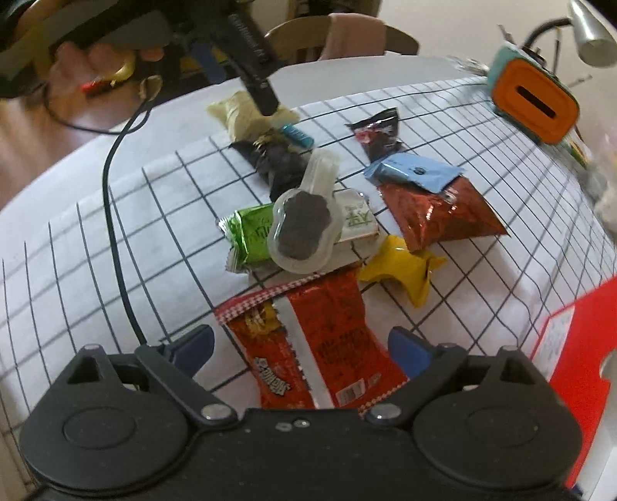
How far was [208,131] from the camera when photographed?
278 millimetres

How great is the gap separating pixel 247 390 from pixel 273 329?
0.168 ft

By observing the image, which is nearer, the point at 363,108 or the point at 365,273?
the point at 365,273

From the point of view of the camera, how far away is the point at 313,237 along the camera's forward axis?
0.661ft

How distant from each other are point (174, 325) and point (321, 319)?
0.10m

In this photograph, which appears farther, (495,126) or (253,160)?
(495,126)

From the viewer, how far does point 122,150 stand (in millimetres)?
254

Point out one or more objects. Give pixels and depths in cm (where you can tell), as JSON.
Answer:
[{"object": "red-brown foil bag", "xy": [435, 215], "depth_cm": 20.7}, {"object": "black cable", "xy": [108, 215]}, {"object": "yellow packet", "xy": [401, 269], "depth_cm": 19.9}, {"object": "green packet", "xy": [251, 235], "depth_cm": 20.2}, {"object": "red box", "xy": [579, 347]}, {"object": "red snack bag", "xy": [308, 347], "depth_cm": 15.7}]

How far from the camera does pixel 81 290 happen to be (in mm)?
181

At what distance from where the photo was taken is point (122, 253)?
0.20 meters

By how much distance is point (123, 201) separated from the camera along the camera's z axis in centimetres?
22.4

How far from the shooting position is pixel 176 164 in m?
0.25

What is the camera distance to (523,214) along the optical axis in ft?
0.96

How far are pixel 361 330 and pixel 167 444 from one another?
137 mm

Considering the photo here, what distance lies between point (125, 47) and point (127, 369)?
18.7cm

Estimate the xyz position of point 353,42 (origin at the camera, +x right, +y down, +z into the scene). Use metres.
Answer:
(0.124, -0.538, 0.543)

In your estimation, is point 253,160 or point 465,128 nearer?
point 253,160

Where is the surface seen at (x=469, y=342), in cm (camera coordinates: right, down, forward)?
(13.8, 6.6, 20.3)
